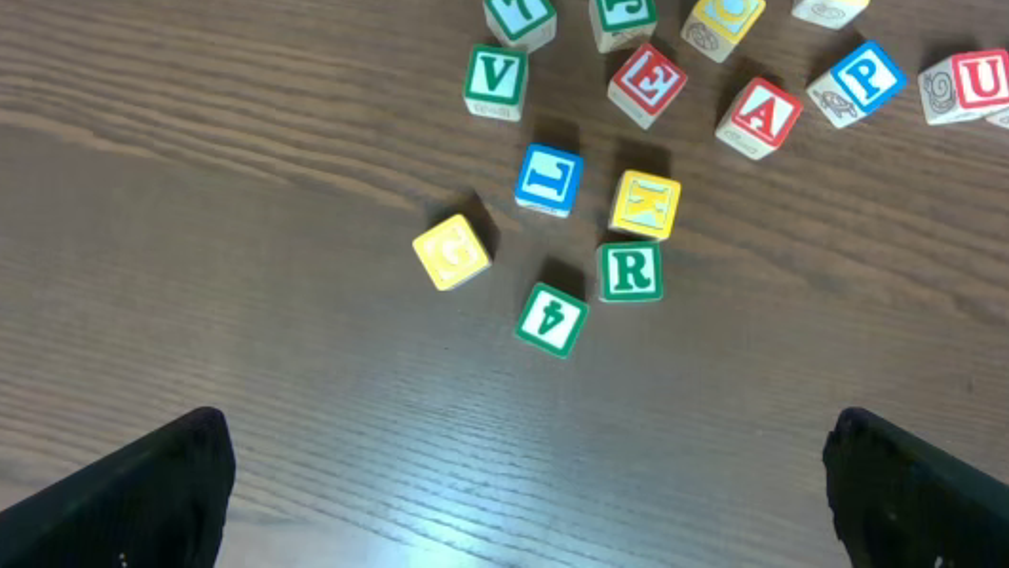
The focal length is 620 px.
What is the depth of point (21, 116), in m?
0.367
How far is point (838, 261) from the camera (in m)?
0.342
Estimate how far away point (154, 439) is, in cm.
8.0
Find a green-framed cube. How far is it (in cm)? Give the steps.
Location: (550, 327)
Opposite edges: (525, 306), (579, 333)
Size in the image = √((579 - 525)² + (333 - 306)²) = 60 px
Real size ≈ 3.1 cm
Depth = focal length × real size / size in the image = 620 × 3.1 / 60 = 32.0 cm
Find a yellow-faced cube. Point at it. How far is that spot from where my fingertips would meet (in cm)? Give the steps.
Where the fingertips would meet: pixel (516, 445), depth ≈ 9.5 cm
Yellow-faced cube: pixel (453, 255), depth ≈ 31.9 cm
Ahead = object depth - fingertip depth = 31.9 - 9.5 = 22.4 cm
Right of the fingertips ≈ -3.5 cm
Down from the fingertips ≈ -1.9 cm
Distance = √(ahead² + right² + down²) = √(22.4² + (-3.5)² + (-1.9)²) = 22.8 cm
